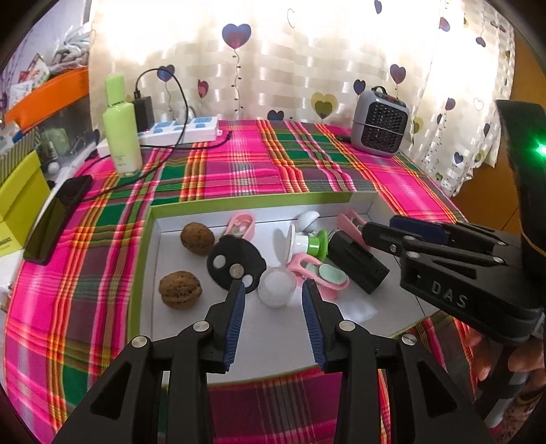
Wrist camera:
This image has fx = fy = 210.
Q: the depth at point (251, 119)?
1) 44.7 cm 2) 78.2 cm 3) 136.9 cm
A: 1
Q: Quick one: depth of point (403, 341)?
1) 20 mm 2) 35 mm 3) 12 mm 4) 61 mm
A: 4
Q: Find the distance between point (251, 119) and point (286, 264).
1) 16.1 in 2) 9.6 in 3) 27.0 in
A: 1
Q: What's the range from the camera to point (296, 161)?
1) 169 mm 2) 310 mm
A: 2
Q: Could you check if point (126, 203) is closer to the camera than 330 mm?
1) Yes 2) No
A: 1
